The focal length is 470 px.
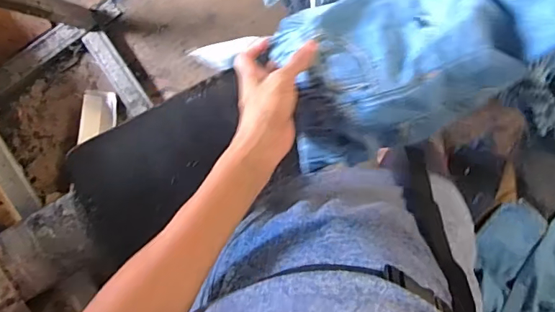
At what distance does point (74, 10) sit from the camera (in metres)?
1.277

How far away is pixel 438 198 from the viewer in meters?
0.694

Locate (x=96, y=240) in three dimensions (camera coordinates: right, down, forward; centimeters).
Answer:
(-23.6, 10.7, 63.5)

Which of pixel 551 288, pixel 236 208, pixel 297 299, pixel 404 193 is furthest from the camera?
pixel 551 288

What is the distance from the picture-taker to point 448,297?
0.486 meters

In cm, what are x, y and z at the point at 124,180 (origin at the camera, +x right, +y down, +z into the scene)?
(-20.0, 2.9, 62.5)

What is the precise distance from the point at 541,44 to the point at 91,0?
4.301ft

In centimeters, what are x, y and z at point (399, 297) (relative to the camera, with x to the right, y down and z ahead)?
(10.5, 11.9, 42.3)

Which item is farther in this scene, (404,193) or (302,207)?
(404,193)

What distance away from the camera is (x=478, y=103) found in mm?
545

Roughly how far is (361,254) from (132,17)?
3.999 ft

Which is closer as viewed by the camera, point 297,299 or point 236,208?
point 297,299

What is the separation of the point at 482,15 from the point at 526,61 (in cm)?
7.5

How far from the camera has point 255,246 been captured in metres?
0.535

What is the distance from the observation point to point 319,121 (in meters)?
0.532

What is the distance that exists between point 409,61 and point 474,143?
1.119 m

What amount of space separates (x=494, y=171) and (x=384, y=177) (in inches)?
34.86

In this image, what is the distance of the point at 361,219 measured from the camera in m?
0.543

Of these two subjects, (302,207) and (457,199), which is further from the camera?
(457,199)

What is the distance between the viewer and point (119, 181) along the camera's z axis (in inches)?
24.52

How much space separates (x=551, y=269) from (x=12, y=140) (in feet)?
5.592

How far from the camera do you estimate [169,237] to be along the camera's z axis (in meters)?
0.446

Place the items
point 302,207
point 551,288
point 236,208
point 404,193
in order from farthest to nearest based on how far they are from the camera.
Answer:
1. point 551,288
2. point 404,193
3. point 302,207
4. point 236,208
